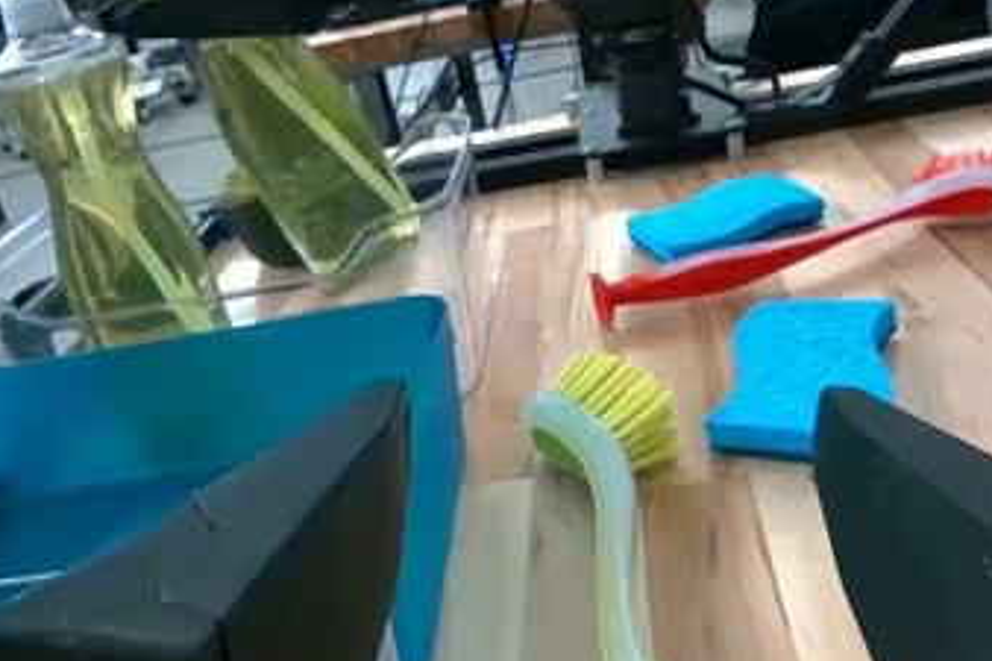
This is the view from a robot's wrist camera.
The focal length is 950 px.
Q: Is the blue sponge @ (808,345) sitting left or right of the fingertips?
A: right
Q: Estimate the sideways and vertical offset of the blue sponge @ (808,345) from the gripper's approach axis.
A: 11.0 centimetres to the right, then 12.6 centimetres down
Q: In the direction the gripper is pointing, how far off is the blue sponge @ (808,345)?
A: 30.3 centimetres
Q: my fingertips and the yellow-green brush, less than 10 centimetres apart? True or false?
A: false
